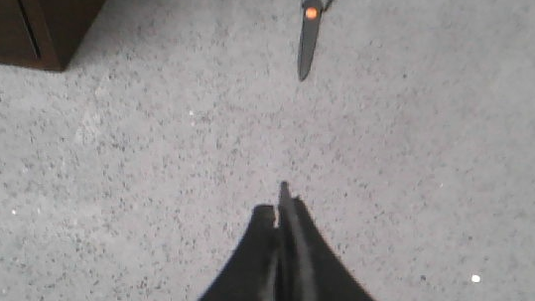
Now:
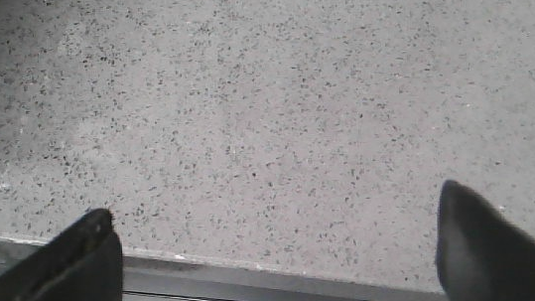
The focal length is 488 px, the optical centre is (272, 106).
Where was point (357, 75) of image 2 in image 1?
[341, 158]
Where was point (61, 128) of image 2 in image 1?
[74, 208]
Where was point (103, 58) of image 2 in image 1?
[115, 145]
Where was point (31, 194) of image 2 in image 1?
[44, 268]
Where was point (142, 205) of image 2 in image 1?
[146, 278]
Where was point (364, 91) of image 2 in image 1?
[348, 173]
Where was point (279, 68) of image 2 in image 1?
[271, 152]
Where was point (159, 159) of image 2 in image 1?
[162, 235]
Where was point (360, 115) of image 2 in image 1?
[345, 194]
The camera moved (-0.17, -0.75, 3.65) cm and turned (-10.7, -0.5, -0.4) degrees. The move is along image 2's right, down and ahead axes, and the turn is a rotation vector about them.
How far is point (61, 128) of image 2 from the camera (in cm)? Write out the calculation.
Same point in image 1: (74, 208)
Lens distortion: small
Without the rotation = (74, 208) rotated by (10.7, 0.5, 0.4) degrees = (83, 114)
Shift in x = 83 - 61 = 22 px
Pixels from centre = 83 - 272 = -189 px
Depth = (focal length × move right - pixels from centre × move ahead) / shift = (488 × (-0.17) - (-189) × 3.65) / 22 = (-82.96 - (-689.85)) / 22 = 606.89 / 22 = 27.6 cm
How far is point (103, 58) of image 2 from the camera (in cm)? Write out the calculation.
Same point in image 1: (115, 145)
Lens distortion: small
Without the rotation = (115, 145) rotated by (10.7, 0.5, 0.4) degrees = (119, 53)
Shift in x = 119 - 103 = 16 px
Pixels from centre = 119 - 272 = -153 px
Depth = (focal length × move right - pixels from centre × move ahead) / shift = (488 × (-0.17) - (-153) × 3.65) / 16 = (-82.96 - (-558.45)) / 16 = 475.49 / 16 = 29.7 cm
